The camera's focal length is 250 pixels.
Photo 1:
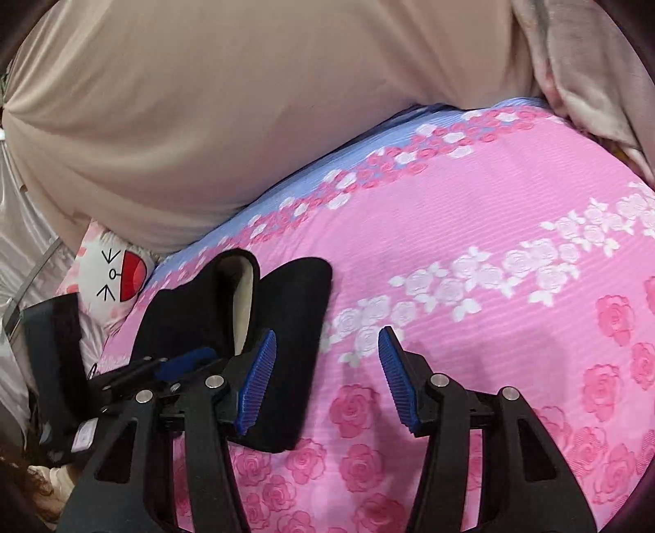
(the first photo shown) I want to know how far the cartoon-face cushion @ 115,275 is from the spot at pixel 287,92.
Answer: 837 mm
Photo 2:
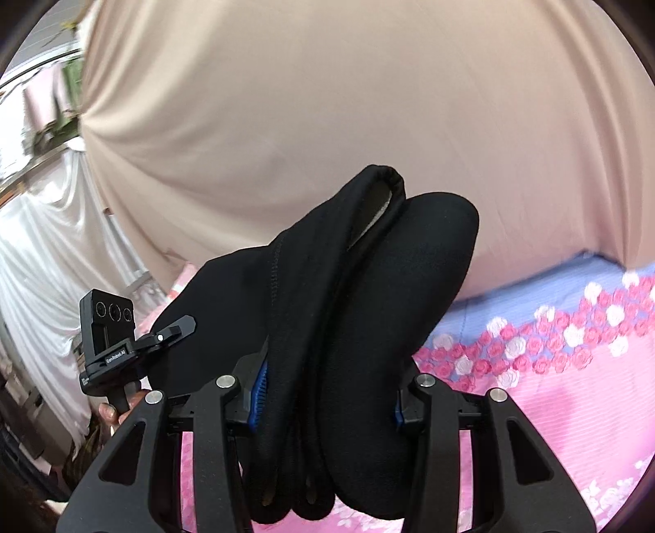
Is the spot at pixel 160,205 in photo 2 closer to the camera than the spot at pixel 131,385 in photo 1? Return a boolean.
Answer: False
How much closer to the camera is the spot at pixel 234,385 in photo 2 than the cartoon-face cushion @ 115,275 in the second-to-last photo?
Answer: 601 mm
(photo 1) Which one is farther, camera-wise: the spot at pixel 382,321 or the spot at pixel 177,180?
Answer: The spot at pixel 177,180
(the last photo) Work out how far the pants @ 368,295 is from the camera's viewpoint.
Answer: 100 mm
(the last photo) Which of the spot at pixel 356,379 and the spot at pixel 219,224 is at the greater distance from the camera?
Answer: The spot at pixel 219,224
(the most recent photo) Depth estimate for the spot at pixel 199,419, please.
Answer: 60 mm
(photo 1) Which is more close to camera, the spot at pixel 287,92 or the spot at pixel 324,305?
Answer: The spot at pixel 324,305
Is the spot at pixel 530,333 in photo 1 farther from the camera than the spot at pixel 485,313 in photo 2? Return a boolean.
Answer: False
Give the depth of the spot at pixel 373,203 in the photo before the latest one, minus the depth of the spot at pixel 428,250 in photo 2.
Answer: 212 mm
